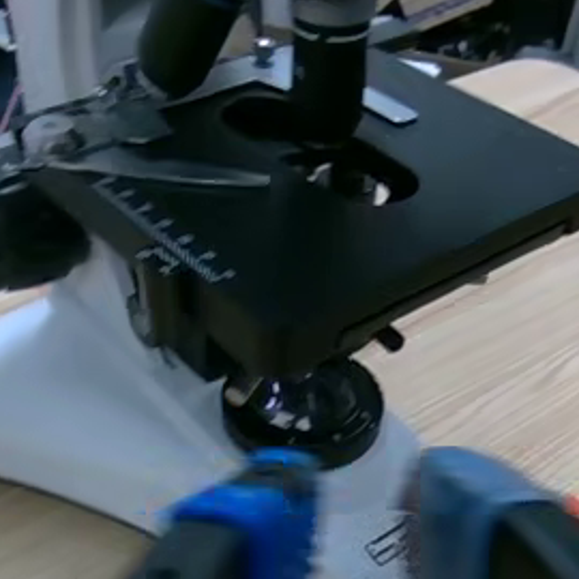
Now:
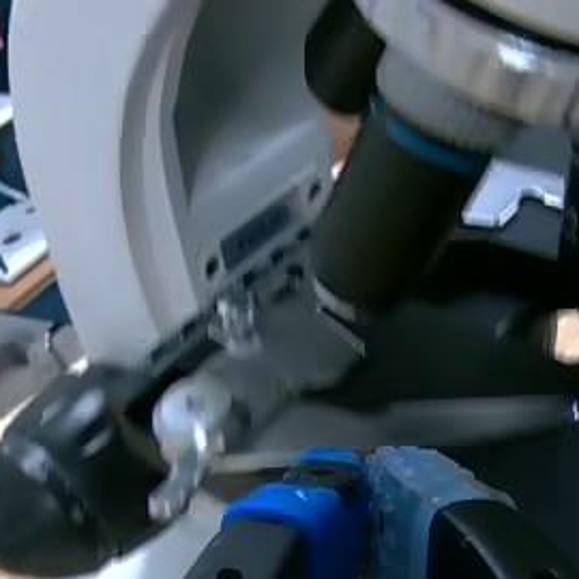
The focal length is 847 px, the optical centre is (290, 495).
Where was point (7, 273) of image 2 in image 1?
hidden
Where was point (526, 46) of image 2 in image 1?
out of view
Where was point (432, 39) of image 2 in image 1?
out of view
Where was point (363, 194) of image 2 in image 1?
[175, 15]
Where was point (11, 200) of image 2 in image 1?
hidden
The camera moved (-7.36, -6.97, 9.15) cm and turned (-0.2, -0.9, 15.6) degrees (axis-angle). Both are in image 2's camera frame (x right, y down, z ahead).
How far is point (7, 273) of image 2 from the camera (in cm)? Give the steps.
Match in image 1: hidden, so can't triangulate
Estimated depth ≈ 110.2 cm
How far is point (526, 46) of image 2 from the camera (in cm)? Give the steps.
Match in image 1: out of view, so can't triangulate
Estimated depth ≈ 10.7 cm
